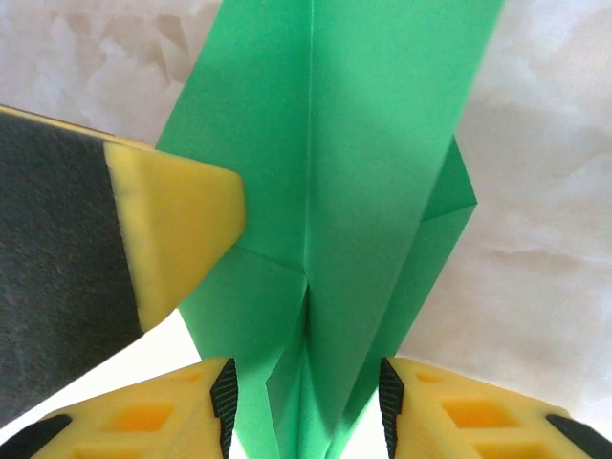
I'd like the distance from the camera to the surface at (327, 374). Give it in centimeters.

That's 9.8 centimeters.

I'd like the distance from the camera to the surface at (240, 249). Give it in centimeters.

That's 10.3 centimeters.

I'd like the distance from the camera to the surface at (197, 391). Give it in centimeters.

That's 7.3 centimeters.

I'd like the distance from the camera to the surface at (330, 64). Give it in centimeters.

That's 8.9 centimeters.

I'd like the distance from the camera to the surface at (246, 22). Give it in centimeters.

That's 9.1 centimeters.

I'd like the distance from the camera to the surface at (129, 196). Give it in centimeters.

That's 6.3 centimeters.

